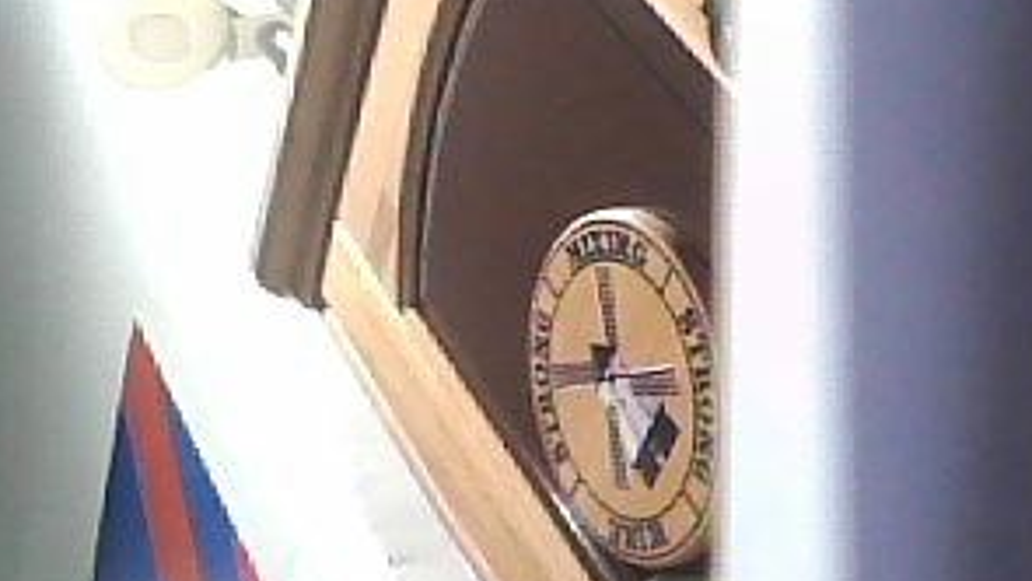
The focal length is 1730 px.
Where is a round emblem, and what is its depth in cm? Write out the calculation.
Pixel: (620, 323)
Edges: (622, 211), (622, 561)
Size in pixels = 561 - 211 = 350 px
Real size ≈ 15.5 cm
Distance from the camera = focal length × real size / size in pixels = 1730 × 15.5 / 350 = 76.6 cm
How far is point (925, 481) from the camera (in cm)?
8.5
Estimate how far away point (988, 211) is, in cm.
9.7
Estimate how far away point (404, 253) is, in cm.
89.7
